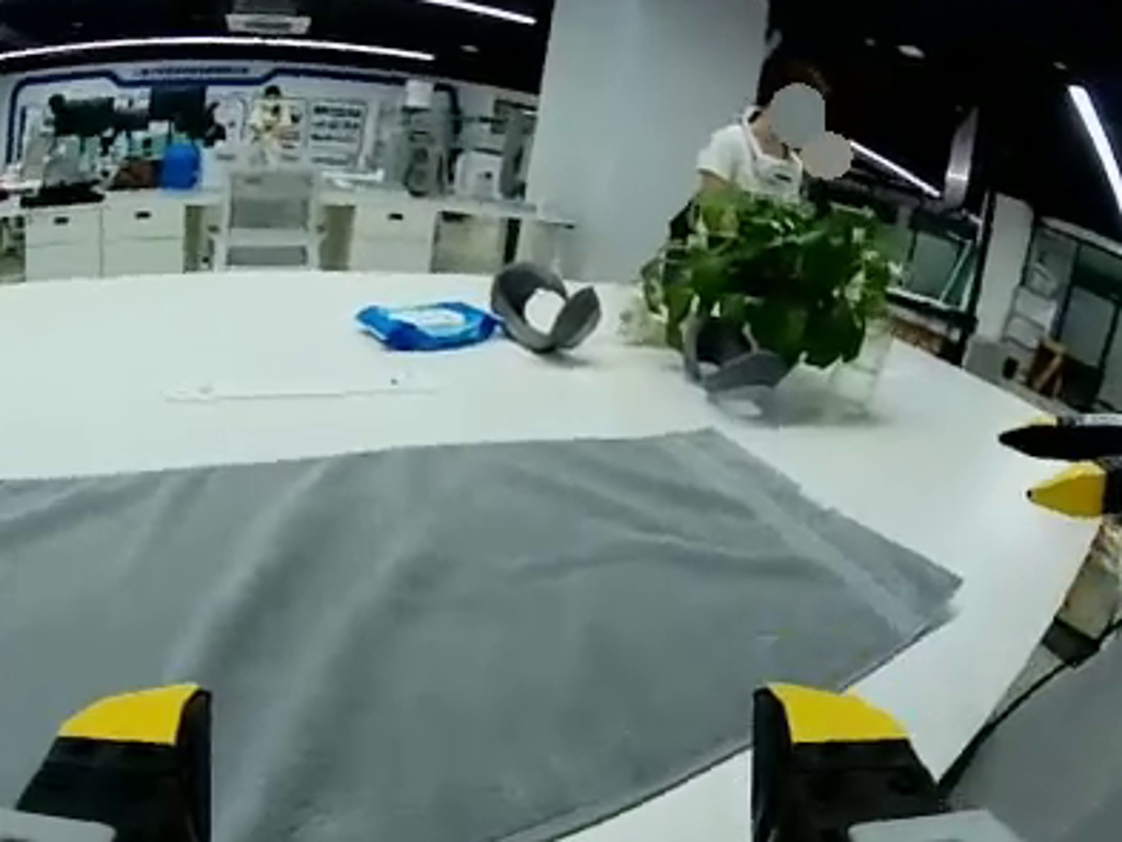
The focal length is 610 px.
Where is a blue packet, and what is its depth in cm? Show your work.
Location: (443, 323)
Edge pixels: (364, 326), (498, 326)
Size in pixels = 498 - 364 = 134 px
Physical size: about 18.6 cm
Depth = focal length * physical size / size in pixels = 610 * 18.6 / 134 = 84.7 cm
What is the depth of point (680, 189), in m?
3.39
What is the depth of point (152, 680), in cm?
24.1
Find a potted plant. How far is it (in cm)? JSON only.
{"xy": [786, 281], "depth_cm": 72.4}
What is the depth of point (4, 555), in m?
0.28
